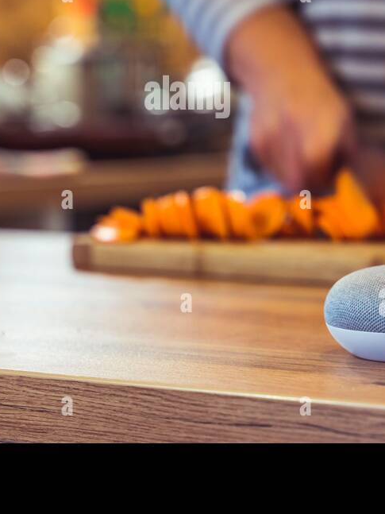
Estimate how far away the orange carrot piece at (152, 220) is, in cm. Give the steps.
Endpoints: (147, 198), (152, 237)
Actual size ~ 3.3 cm
Size in the image = sqrt((152 - 147)**2 + (237 - 198)**2) = 39 px
Focal length ~ 1170 px
Depth = focal length * actual size / size in the image = 1170 * 3.3 / 39 = 99.0 cm
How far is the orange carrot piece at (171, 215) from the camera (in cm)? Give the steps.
Endpoints: (173, 193), (173, 236)
Actual size ~ 3.6 cm
Size in the image = 236 - 193 = 43 px
Depth = focal length * actual size / size in the image = 1170 * 3.6 / 43 = 98.0 cm
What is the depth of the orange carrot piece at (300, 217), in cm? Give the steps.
Endpoints: (299, 194), (305, 236)
Actual size ~ 3.5 cm
Size in the image = sqrt((305 - 299)**2 + (236 - 194)**2) = 42 px
Depth = focal length * actual size / size in the image = 1170 * 3.5 / 42 = 97.5 cm
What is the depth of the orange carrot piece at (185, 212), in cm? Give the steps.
Endpoints: (179, 191), (191, 239)
Actual size ~ 4.1 cm
Size in the image = sqrt((191 - 179)**2 + (239 - 191)**2) = 49 px
Depth = focal length * actual size / size in the image = 1170 * 4.1 / 49 = 97.9 cm
